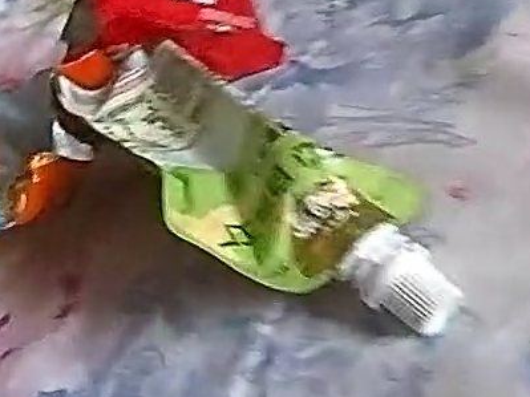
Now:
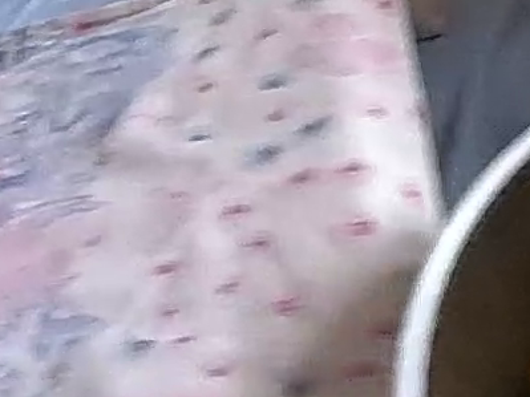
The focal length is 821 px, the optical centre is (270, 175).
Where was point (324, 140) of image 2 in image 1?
out of view
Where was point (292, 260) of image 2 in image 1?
out of view
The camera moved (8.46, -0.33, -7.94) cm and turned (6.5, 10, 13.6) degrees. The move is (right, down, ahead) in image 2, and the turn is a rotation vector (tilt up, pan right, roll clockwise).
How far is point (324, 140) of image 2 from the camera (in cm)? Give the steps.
Match in image 1: out of view, so can't triangulate
Estimated depth ~ 29.5 cm
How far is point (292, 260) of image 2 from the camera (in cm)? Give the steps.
Match in image 1: out of view, so can't triangulate
Estimated depth ~ 25.7 cm
